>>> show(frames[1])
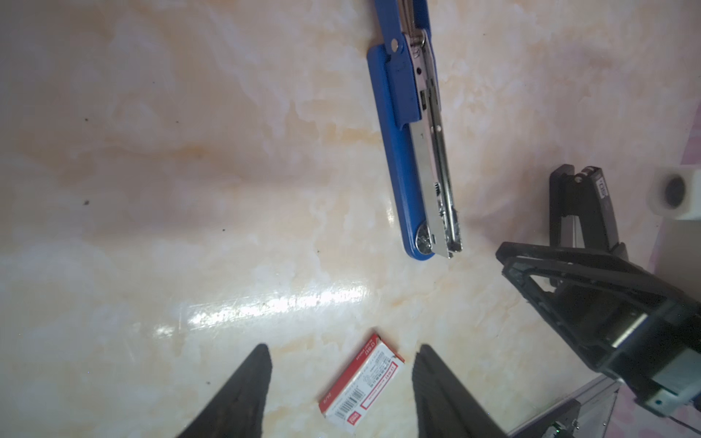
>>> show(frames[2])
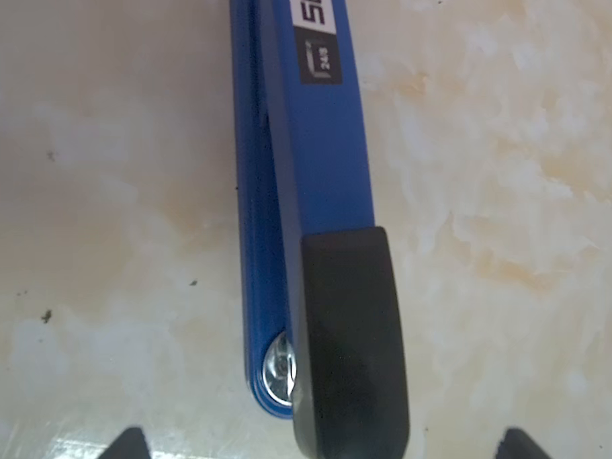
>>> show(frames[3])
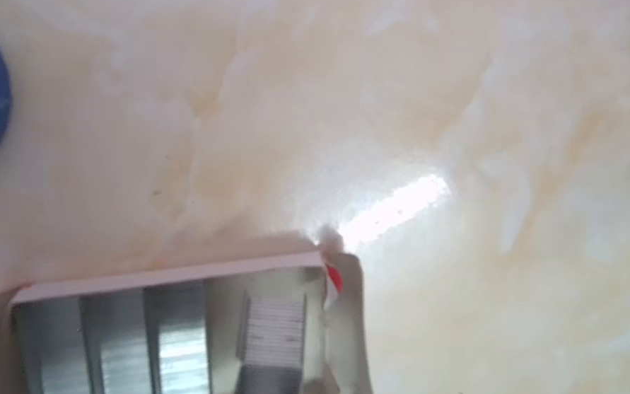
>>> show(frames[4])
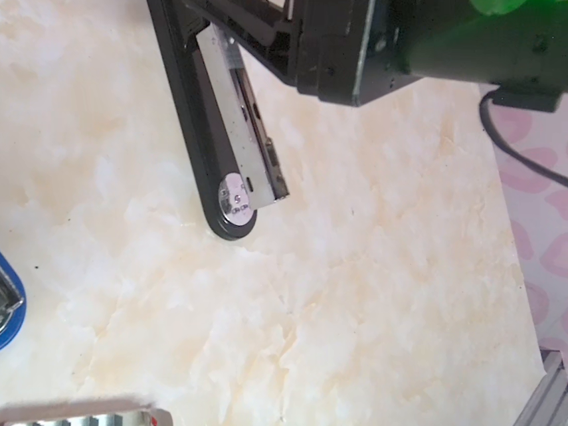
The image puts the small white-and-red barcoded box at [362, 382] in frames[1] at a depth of twenty centimetres.
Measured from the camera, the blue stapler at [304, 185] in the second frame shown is twelve centimetres away.
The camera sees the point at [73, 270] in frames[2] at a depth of fifteen centimetres.
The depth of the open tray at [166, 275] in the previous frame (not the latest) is eleven centimetres.
